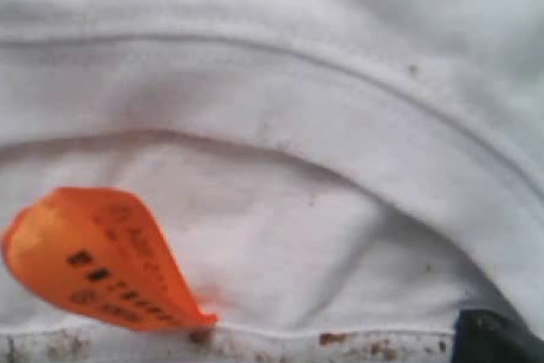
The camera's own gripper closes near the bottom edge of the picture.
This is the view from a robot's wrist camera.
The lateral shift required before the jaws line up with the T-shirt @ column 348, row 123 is 2cm right.
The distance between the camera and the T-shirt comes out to 10cm.
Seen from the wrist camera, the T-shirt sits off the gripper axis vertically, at 5cm up.
